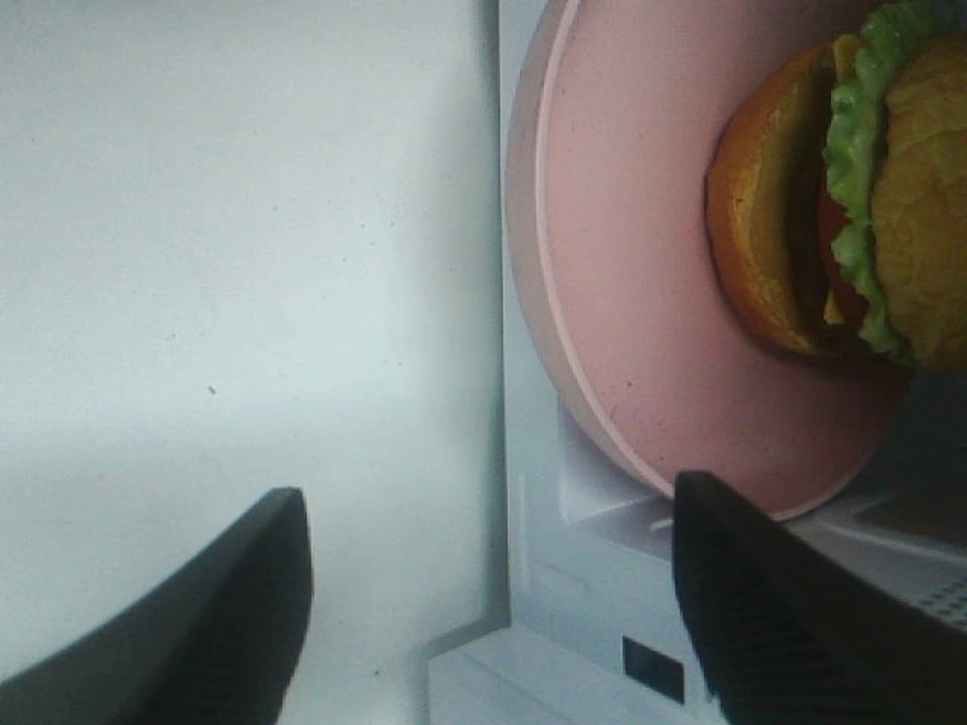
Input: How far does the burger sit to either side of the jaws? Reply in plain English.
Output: Estimate: 0.107 meters to the right.
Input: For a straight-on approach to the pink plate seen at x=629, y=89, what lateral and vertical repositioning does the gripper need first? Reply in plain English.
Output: The move is 0.048 meters to the right and 0.059 meters up.
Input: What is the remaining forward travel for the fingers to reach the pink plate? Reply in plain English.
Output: Around 0.147 meters forward.
